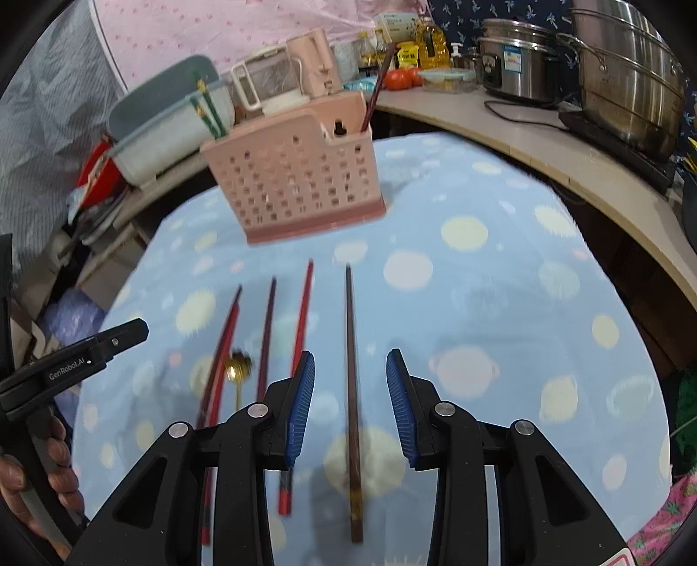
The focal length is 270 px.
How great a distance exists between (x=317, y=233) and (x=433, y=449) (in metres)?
0.289

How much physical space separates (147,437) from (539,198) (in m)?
0.554

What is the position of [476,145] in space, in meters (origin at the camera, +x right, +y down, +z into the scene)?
(0.240, -0.282, 0.419)

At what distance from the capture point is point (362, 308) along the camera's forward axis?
0.239 metres

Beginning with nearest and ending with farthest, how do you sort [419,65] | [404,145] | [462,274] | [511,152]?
[462,274] → [511,152] → [404,145] → [419,65]

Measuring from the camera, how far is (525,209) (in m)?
0.277

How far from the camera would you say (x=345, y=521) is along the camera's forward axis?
0.130m

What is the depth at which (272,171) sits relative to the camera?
266mm

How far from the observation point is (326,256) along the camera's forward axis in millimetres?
292

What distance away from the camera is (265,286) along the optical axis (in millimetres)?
284

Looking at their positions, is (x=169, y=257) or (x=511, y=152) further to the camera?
(x=169, y=257)

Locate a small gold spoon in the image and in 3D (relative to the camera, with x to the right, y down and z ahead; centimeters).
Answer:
(238, 370), at (-9.8, 6.8, 21.5)

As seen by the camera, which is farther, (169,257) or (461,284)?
(169,257)

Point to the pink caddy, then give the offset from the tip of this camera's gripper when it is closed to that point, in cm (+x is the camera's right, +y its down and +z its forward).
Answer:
[296, 183], offset (-6.0, -15.7, 14.8)

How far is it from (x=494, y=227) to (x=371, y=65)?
38.77 inches

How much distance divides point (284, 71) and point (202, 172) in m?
0.528

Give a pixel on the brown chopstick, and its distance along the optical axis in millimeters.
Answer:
[352,392], 189 millimeters

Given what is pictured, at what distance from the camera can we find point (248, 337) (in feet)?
0.805

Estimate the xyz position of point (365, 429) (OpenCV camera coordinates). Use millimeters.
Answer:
(11, 95, 171)

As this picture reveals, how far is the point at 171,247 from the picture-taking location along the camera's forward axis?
41.0cm
